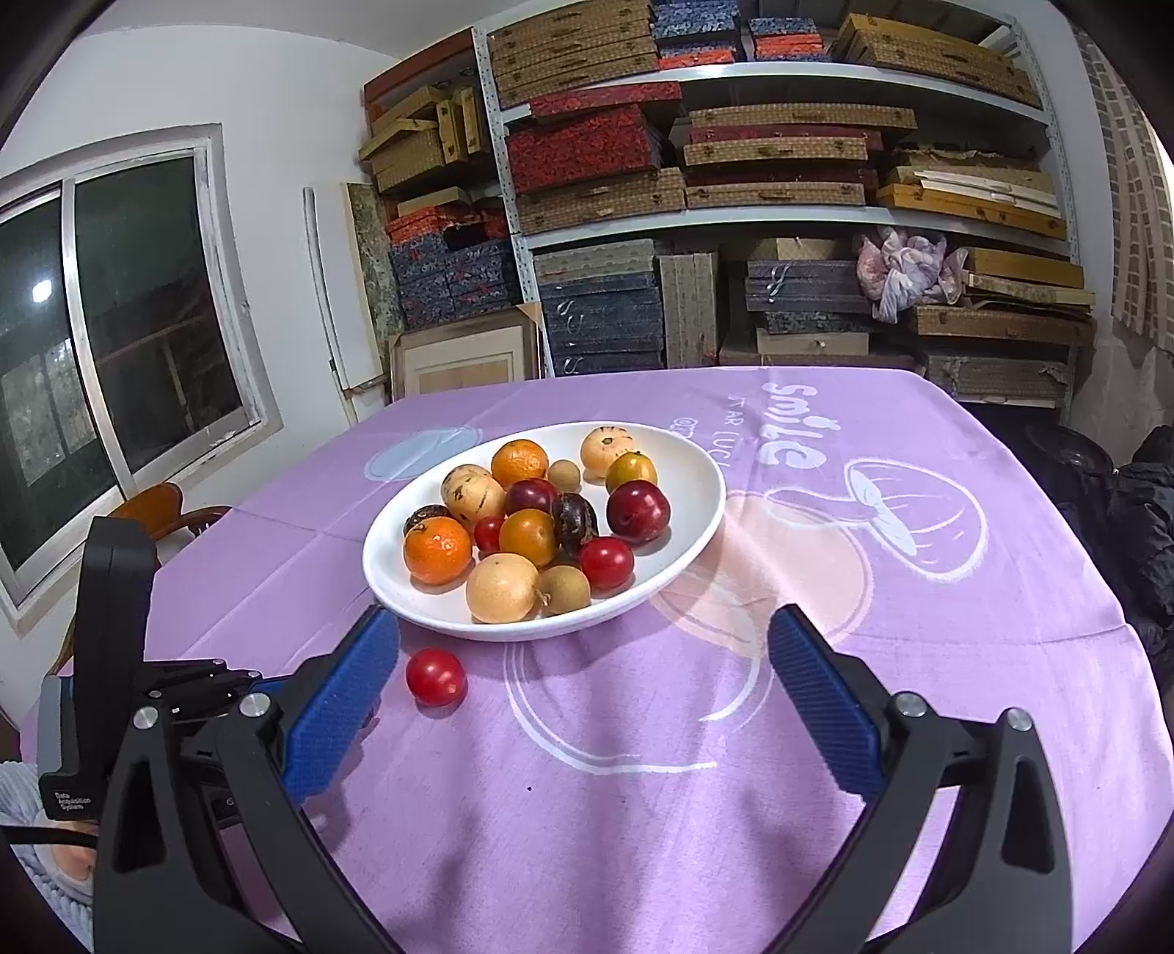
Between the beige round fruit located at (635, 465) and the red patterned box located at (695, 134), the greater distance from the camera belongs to the red patterned box.
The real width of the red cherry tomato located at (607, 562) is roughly three centimetres.
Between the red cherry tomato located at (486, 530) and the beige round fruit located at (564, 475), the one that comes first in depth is the red cherry tomato.
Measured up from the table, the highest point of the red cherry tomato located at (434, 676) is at three centimetres.
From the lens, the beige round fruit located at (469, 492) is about thirty-one centimetres away.
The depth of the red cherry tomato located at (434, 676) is twenty centimetres.
